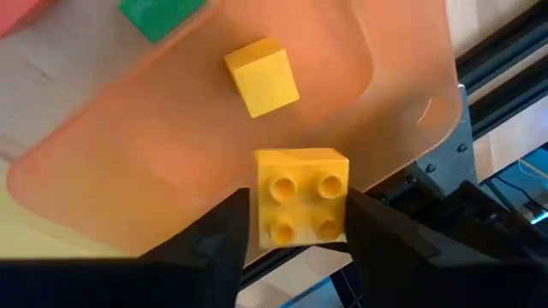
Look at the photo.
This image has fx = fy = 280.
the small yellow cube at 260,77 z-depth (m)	0.143
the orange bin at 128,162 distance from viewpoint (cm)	18.9
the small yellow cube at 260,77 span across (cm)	3.0
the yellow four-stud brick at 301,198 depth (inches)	3.7
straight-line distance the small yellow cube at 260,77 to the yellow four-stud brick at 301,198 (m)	0.075
